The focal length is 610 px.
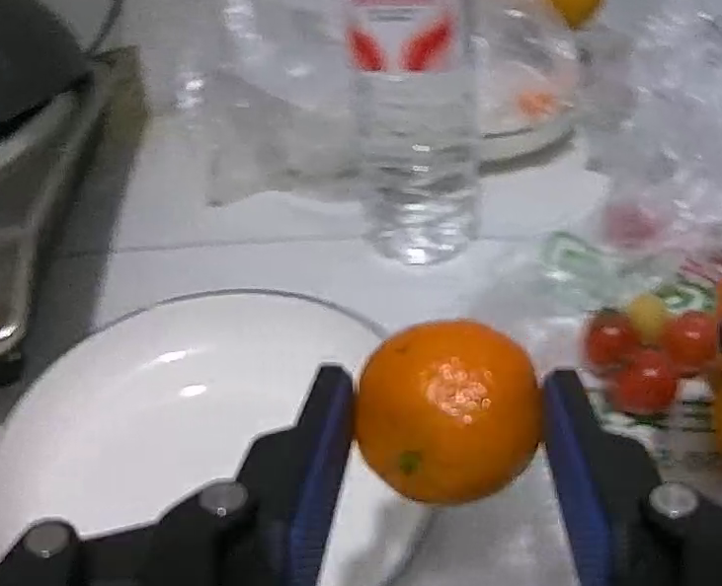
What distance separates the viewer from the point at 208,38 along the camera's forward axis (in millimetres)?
360

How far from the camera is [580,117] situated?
0.422 meters

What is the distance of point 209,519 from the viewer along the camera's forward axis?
0.078m

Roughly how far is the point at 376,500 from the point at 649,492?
0.140 metres

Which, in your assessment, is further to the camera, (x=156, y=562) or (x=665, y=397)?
(x=665, y=397)

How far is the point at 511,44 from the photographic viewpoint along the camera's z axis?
389 mm

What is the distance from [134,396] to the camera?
25.6cm

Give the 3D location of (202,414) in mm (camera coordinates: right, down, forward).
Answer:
(-68, 52, 250)

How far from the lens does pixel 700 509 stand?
2.80 inches

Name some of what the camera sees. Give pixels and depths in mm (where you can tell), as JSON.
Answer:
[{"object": "upright clear plastic water bottle", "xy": [414, 42]}, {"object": "steel stove", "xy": [42, 225], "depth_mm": 271}, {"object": "shallow white round plate", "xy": [172, 437], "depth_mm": 241}]

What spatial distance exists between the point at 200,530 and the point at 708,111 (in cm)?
30.6

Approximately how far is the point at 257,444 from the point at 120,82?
1.858ft

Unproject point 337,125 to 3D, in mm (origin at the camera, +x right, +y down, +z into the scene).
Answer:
(-16, -105, 374)

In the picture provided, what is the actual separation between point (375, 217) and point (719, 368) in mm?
194

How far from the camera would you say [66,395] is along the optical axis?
9.49 inches

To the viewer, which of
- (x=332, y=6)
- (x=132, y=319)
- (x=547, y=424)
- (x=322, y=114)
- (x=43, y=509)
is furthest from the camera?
(x=322, y=114)

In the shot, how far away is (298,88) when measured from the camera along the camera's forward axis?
13.23 inches

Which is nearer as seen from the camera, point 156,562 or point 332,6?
point 156,562
